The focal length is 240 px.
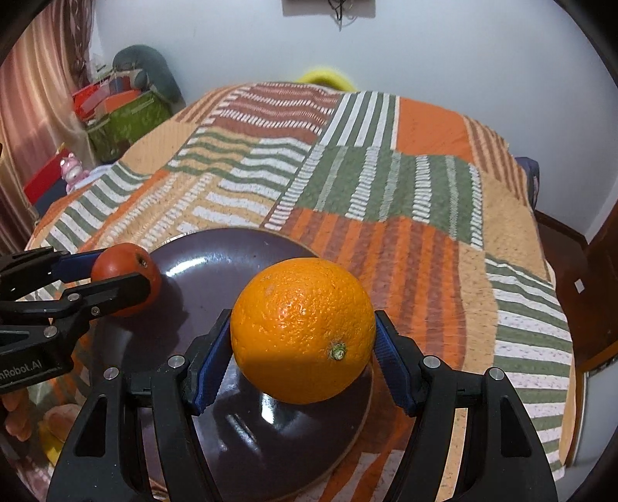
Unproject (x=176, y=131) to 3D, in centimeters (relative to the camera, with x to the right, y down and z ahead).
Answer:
(-21.0, -20.8, 32.1)

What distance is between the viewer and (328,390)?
3.24 inches

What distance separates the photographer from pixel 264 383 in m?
0.081

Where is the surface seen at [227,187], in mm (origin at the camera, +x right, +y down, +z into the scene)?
(-84, -77, 251)

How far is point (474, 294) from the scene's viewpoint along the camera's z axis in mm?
155

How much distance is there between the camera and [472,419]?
0.050 metres

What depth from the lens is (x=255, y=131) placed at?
315 millimetres

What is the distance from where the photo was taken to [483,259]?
180 mm

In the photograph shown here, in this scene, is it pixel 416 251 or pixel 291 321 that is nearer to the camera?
pixel 291 321

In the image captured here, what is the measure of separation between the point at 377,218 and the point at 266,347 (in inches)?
6.71

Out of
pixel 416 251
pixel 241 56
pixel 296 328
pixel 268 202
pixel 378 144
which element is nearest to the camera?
pixel 296 328

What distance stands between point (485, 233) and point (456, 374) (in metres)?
0.200

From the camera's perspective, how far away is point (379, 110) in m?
0.322

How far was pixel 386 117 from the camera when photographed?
307 mm

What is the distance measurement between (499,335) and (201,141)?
1.349 ft

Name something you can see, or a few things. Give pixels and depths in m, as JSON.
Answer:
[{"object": "large orange", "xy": [303, 331], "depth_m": 0.079}, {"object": "green box", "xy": [128, 124], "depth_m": 0.916}, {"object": "plate", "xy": [270, 436], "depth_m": 0.105}]

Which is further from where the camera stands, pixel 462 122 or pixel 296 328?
pixel 462 122

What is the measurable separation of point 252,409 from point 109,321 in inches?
4.77
